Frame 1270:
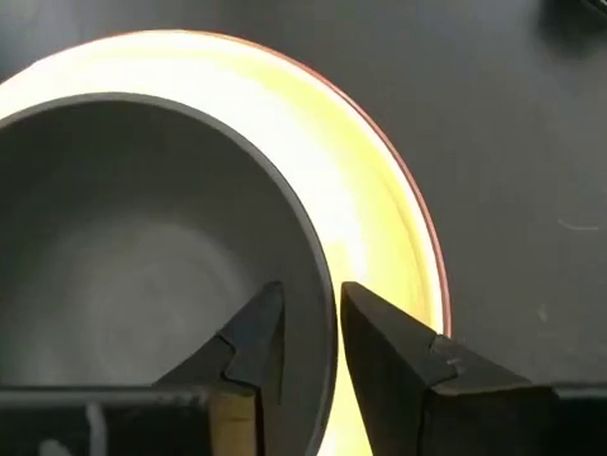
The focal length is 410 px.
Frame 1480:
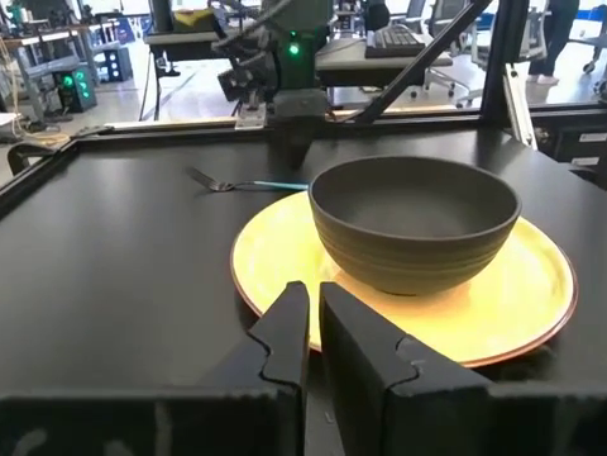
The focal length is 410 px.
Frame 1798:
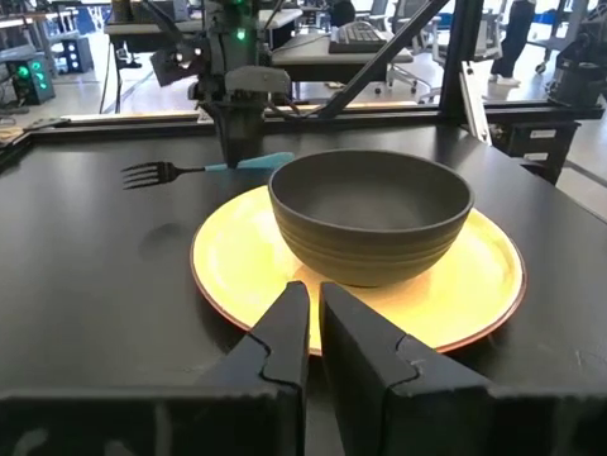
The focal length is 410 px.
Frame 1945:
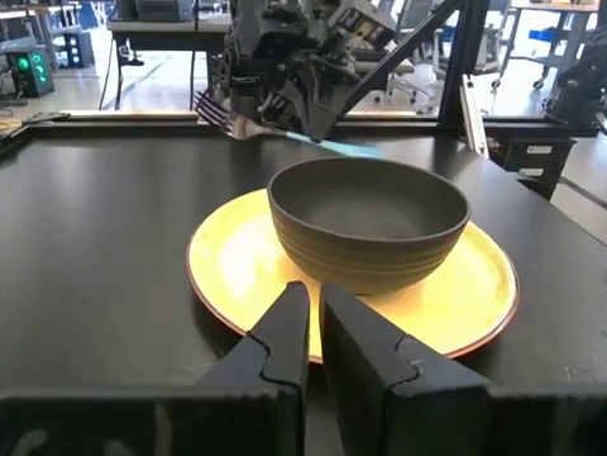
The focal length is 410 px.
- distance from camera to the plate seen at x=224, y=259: 35.6 cm
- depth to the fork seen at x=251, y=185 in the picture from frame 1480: 53.0 cm
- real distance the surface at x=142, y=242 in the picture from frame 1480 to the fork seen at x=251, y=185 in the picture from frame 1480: 16.6 cm
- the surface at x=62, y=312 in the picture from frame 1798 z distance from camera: 30.7 cm
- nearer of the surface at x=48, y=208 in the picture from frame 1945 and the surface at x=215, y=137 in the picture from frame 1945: the surface at x=48, y=208 in the picture from frame 1945
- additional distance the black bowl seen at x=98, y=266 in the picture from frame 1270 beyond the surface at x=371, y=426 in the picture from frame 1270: 7.0 cm
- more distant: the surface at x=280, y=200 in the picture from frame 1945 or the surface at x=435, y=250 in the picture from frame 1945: the surface at x=280, y=200 in the picture from frame 1945
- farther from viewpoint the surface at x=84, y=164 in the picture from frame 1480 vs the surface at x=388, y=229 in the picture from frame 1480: the surface at x=84, y=164 in the picture from frame 1480
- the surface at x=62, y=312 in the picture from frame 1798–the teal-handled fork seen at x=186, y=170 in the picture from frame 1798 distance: 26.7 cm
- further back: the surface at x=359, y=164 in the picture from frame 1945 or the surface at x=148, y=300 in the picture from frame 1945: the surface at x=359, y=164 in the picture from frame 1945
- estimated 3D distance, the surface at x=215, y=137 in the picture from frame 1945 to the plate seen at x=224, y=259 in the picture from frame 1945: 37.2 cm
